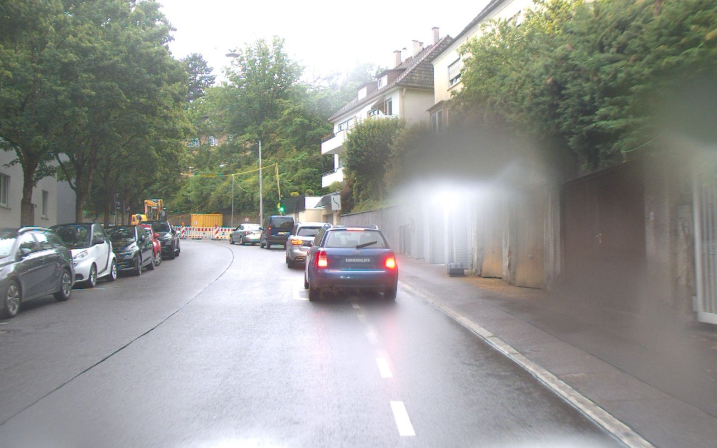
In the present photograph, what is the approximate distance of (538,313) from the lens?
11.5m

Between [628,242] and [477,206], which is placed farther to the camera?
[477,206]

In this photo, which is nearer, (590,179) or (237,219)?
(590,179)

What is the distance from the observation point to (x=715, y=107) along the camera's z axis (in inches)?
288

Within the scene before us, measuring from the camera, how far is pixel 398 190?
36.3 m

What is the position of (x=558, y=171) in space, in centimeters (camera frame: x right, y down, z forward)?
(390, -97, 1414)

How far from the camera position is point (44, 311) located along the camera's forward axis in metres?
13.5

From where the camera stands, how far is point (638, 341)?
8.68 meters

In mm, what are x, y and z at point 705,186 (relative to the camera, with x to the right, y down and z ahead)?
(4195, -432, 8721)

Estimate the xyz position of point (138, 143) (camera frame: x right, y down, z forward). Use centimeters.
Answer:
(-962, -335, 3229)

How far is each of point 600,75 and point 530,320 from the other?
11.5ft

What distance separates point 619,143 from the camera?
356 inches

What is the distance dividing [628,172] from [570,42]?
85.4 inches

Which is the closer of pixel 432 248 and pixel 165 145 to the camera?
pixel 432 248

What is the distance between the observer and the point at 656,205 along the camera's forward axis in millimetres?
9879

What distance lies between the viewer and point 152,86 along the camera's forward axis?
69.9 ft

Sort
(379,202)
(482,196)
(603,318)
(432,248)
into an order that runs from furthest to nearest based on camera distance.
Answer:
1. (379,202)
2. (432,248)
3. (482,196)
4. (603,318)

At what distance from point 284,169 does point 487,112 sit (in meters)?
54.7

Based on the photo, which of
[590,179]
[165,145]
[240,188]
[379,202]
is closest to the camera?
[590,179]

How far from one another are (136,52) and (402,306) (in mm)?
11566

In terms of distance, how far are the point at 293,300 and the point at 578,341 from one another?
679 cm

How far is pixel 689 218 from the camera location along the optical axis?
9.22 m

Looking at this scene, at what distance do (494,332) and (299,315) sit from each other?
345 centimetres
